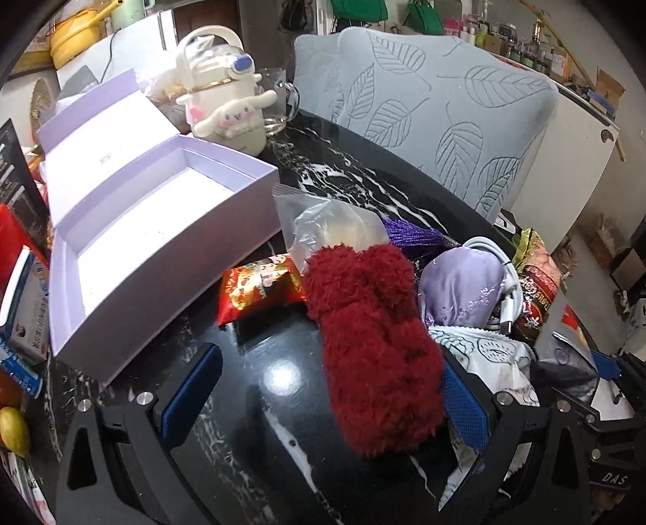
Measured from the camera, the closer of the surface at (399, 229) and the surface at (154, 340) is the surface at (154, 340).
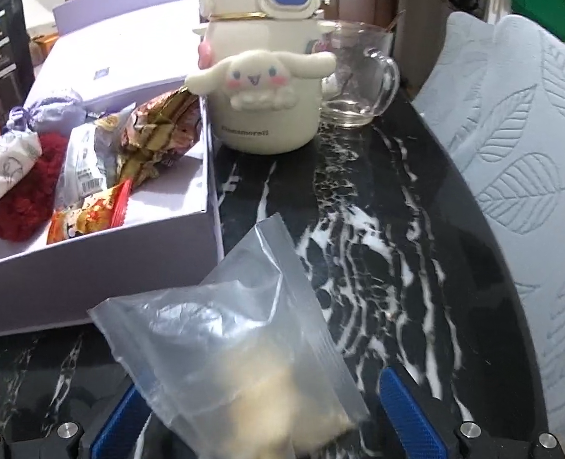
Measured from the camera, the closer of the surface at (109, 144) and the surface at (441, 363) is the surface at (441, 363).
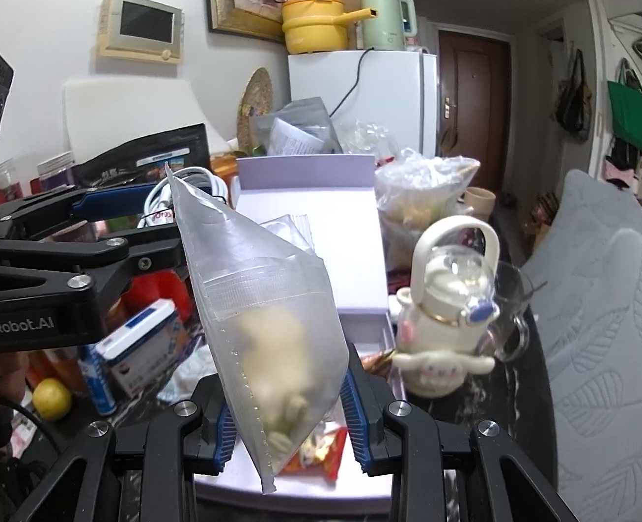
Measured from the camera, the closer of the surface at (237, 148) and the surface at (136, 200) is the surface at (136, 200).
